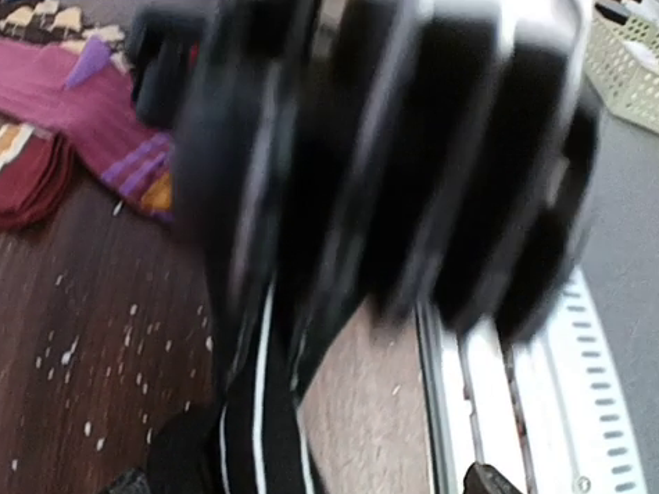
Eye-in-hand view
I need to know which of the surface at 292,301 and the surface at 604,396 is farther from the camera.
Options: the surface at 292,301 | the surface at 604,396
-> the surface at 604,396
I need to know which of the surface at 129,479 and the surface at 550,351 is farther from the camera.
Options: the surface at 550,351 | the surface at 129,479
-> the surface at 550,351
I need to know which of the surface at 31,303 and the surface at 61,100 is farther from the camera.
Options: the surface at 31,303 | the surface at 61,100
-> the surface at 61,100
